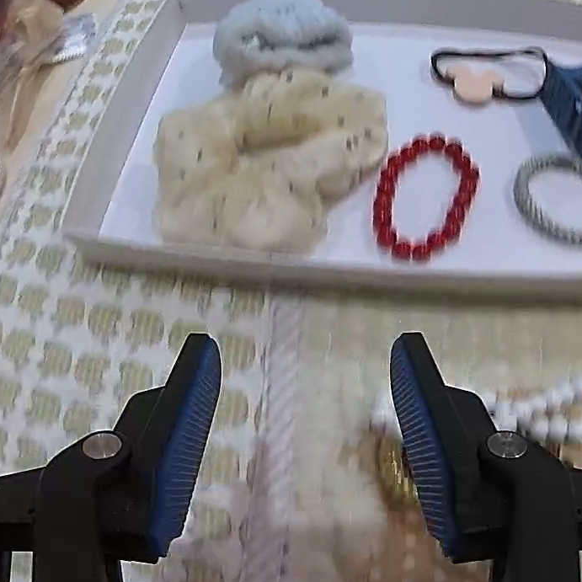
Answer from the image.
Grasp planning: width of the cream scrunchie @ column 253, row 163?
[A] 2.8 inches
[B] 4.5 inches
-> B
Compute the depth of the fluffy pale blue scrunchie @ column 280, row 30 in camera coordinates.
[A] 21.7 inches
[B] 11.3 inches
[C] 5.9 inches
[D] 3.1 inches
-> B
